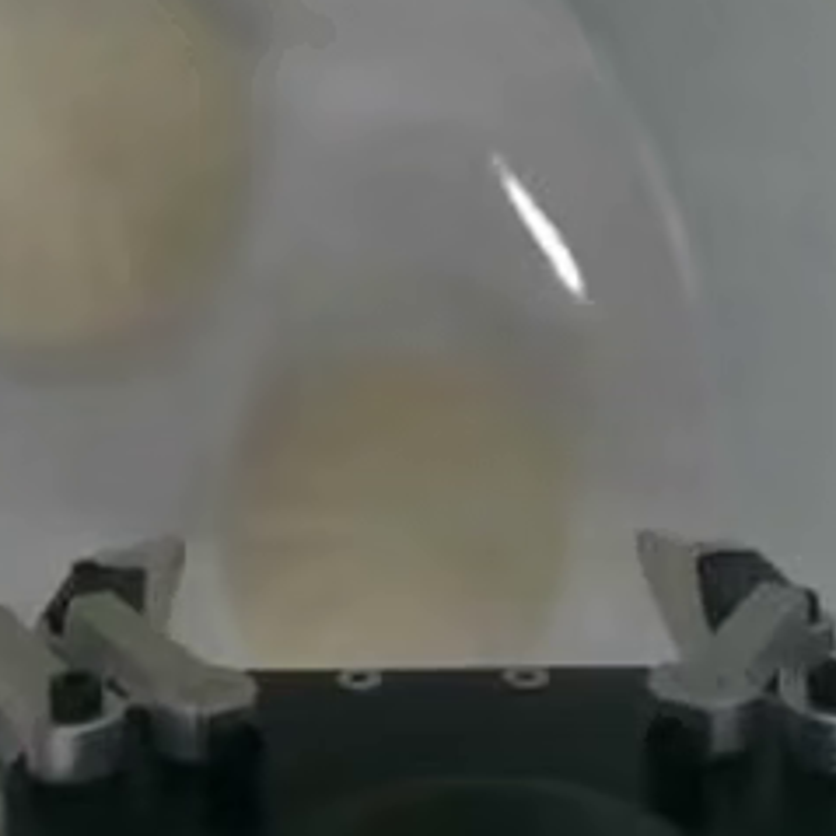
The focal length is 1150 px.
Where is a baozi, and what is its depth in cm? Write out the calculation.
Position in the image: (400, 491)
Endpoints: (233, 511), (569, 500)
Apparent size = sqrt((569 - 233)^2 + (511 - 500)^2) = 336 px
Actual size ≈ 8.1 cm
Depth = focal length * actual size / apparent size = 1150 * 8.1 / 336 = 27.7 cm
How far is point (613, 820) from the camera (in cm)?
13.0
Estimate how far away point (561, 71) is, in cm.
27.2
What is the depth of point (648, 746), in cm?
14.5
